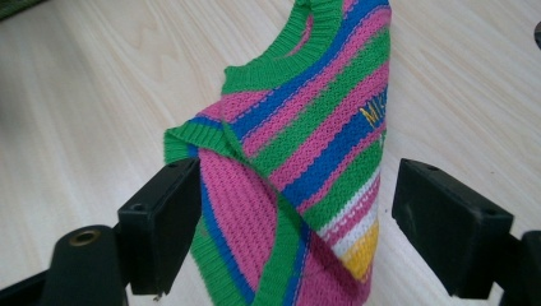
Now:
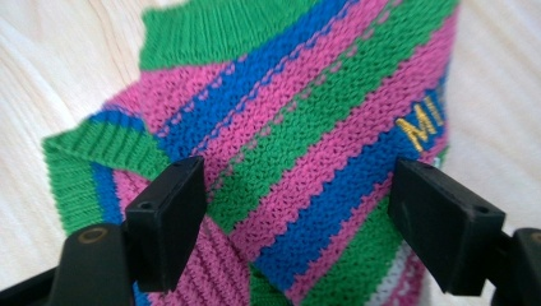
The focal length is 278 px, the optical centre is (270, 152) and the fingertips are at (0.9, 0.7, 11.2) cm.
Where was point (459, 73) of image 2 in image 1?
[394, 93]
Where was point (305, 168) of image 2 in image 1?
[311, 142]
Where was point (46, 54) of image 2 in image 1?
[163, 89]
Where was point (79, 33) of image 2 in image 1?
[182, 78]
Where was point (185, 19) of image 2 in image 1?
[248, 70]
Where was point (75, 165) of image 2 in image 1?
[180, 145]
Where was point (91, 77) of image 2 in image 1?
[187, 101]
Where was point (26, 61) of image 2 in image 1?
[151, 92]
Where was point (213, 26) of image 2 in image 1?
[262, 72]
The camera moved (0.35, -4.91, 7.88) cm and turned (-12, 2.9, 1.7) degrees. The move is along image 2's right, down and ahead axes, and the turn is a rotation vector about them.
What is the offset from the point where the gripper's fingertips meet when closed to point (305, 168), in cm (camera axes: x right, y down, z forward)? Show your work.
In image 1: (311, 142)
Lens distortion: small
Without the rotation = (311, 142) rotated by (12, -2.9, -1.7) degrees = (296, 82)
Parallax in y = 82 - 168 = -86 px
Pixels from centre = 82 - 152 = -70 px
Depth = (focal length * move down - pixels from centre * move ahead) / parallax = (278 * (-4.91) - (-70) * 7.88) / (-86) = (-1364.98 - (-551.6)) / (-86) = -813.38 / (-86) = 9.5 cm
Right of the camera = (x - centre x) * depth / focal length = (305 - 270) * 9.5 / 278 = 1.2 cm
Down from the camera = (y - centre y) * depth / focal length = (168 - 152) * 9.5 / 278 = 0.5 cm
Offset = (right, down, depth) - fingertips = (1.2, 0.5, 9.5) - (0.9, 0.7, 11.2) = (0.3, -0.2, -1.7) cm
If I closed now, would that point be between the fingertips? yes
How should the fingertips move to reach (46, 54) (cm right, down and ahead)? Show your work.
In image 1: (163, 89)
Lens distortion: small
Without the rotation = (163, 89) rotated by (12, -2.9, -1.7) degrees = (135, 25)
Parallax in x = 135 - 46 = 89 px
Pixels from centre = 135 - 270 = -135 px
Depth = (focal length * move right - pixels from centre * move ahead) / parallax = (278 * 0.35 - (-135) * 7.88) / 89 = (97.3 - (-1063.8)) / 89 = 1161.1 / 89 = 13.0 cm
Right of the camera ~ -10.6 cm
Down from the camera ~ -4.7 cm
Offset = (right, down, depth) - fingertips = (-10.6, -4.7, 13.0) - (0.9, 0.7, 11.2) = (-11.5, -5.4, 1.8) cm
If I closed now, would that point be between the fingertips? no
